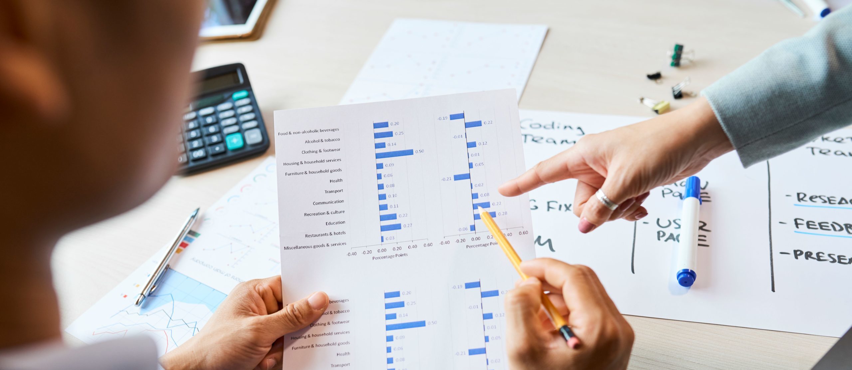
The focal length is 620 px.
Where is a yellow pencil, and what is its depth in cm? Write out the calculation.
Pixel: (517, 268)
Opposite edges: (481, 212), (577, 346)
Size in the image = √((577 - 481)² + (346 - 212)²) = 165 px
Actual size ≈ 12.7 cm
Depth = focal length · actual size / size in the image = 620 · 12.7 / 165 = 47.7 cm
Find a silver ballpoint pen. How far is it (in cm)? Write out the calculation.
Pixel: (166, 259)
Opposite edges: (137, 305), (198, 208)
Size in the image = √((198 - 137)² + (305 - 208)²) = 115 px
Actual size ≈ 11.2 cm
Depth = focal length · actual size / size in the image = 620 · 11.2 / 115 = 60.4 cm
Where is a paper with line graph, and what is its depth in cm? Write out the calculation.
Pixel: (195, 270)
Opposite edges: (84, 341), (275, 203)
Size in the image = √((275 - 84)² + (341 - 203)²) = 236 px
Actual size ≈ 23.5 cm
Depth = focal length · actual size / size in the image = 620 · 23.5 / 236 = 61.7 cm
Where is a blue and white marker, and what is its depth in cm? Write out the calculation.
Pixel: (688, 233)
Opposite edges: (684, 286), (694, 176)
Size in the image = √((694 - 684)² + (286 - 176)²) = 110 px
Actual size ≈ 10.2 cm
Depth = focal length · actual size / size in the image = 620 · 10.2 / 110 = 57.5 cm
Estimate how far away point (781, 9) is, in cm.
85.2
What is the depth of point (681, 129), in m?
0.535
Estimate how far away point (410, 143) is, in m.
0.558
